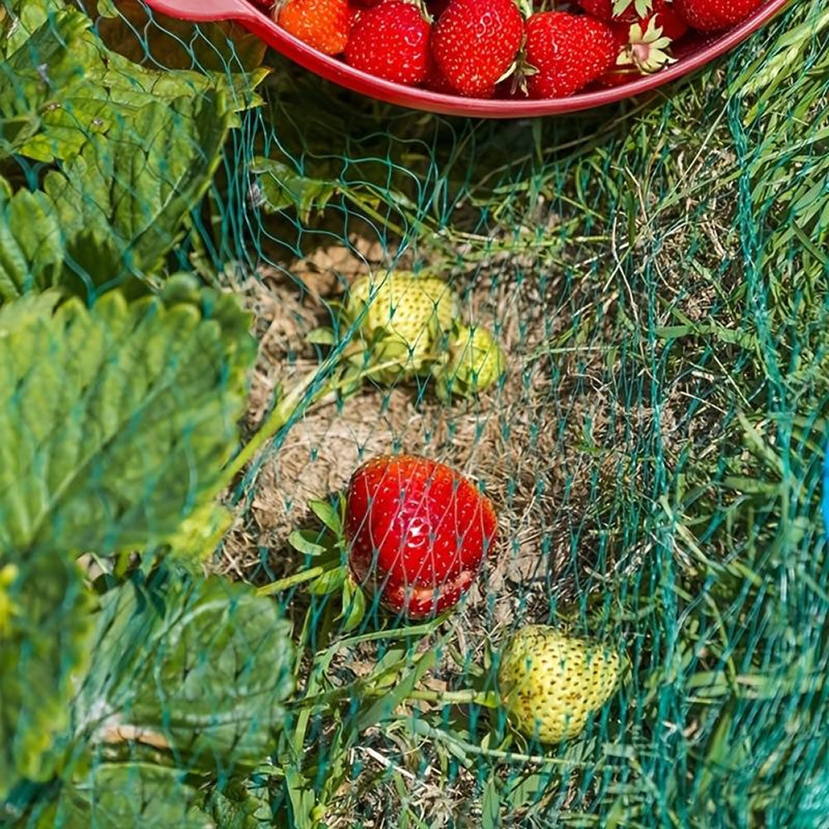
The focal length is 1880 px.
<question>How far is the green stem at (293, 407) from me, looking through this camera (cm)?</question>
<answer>The green stem at (293, 407) sits about 47.3 cm away.</answer>
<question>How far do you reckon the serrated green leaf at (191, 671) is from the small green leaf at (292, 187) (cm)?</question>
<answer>Estimated: 14.1 cm.</answer>
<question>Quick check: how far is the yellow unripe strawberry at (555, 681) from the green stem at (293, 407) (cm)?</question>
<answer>It comes to 9.8 cm.</answer>
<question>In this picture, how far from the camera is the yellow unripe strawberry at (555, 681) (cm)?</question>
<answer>That's 43.3 cm.</answer>
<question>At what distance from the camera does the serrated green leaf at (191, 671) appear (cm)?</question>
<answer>The serrated green leaf at (191, 671) sits about 40.5 cm away.</answer>
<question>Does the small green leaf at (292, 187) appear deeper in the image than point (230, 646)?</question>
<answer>yes</answer>
